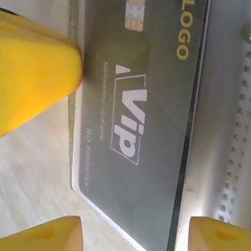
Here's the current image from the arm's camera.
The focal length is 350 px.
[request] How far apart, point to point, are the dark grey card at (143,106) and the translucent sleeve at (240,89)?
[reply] Around 2.9 centimeters.
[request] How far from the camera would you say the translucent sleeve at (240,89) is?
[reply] Around 9.2 centimeters.
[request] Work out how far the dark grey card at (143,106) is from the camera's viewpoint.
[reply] Around 10.6 centimeters.
